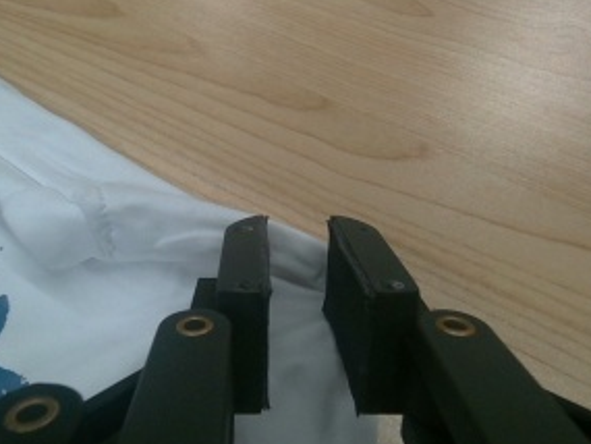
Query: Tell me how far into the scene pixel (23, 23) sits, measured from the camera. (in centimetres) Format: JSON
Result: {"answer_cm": 15.2}
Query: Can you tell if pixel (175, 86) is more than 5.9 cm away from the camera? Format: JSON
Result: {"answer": true}
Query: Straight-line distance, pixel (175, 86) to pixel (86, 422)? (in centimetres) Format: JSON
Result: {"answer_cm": 11.4}
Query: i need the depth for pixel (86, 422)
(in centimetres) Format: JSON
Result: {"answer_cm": 5.2}
